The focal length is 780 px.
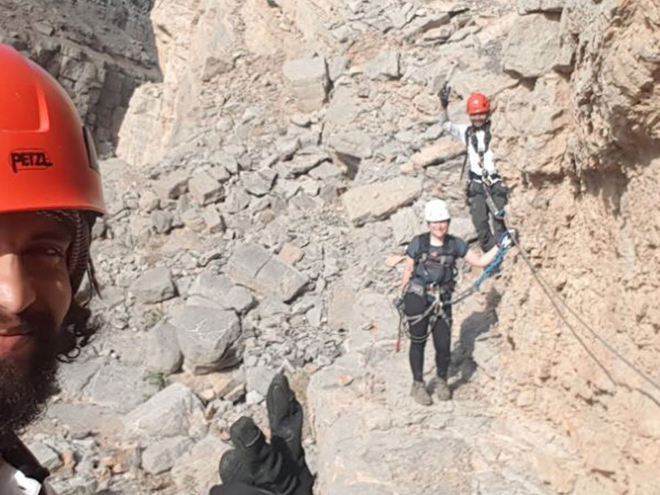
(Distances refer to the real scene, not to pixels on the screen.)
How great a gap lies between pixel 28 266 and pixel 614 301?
3.21 meters

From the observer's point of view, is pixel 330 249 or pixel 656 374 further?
pixel 330 249

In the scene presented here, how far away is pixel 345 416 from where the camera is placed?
608 cm

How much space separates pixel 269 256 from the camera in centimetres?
1006

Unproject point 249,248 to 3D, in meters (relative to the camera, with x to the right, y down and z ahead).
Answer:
(-1.09, 0.01, 10.30)

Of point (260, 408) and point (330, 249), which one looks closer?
point (260, 408)

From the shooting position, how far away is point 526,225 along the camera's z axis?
5.36 m

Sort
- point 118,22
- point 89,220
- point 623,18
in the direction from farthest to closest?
1. point 118,22
2. point 623,18
3. point 89,220

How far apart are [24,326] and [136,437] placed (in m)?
6.46

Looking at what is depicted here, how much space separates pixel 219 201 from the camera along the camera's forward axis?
1219 centimetres

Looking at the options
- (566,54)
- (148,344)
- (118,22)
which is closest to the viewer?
(566,54)

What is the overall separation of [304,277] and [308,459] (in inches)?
127

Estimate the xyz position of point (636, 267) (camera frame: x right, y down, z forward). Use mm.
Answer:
(1397, 84, 3839)

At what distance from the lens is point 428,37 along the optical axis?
1266cm

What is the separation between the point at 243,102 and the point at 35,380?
14.2 metres

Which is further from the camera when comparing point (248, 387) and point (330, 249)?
point (330, 249)

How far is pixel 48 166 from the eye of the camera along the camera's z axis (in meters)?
1.63

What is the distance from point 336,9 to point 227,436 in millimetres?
9165

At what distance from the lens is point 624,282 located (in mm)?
3955

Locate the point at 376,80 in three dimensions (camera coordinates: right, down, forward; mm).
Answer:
(704, -2644, 12303)

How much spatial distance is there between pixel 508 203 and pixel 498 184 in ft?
4.13

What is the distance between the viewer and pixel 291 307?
9303 millimetres

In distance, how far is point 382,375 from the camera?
6725mm
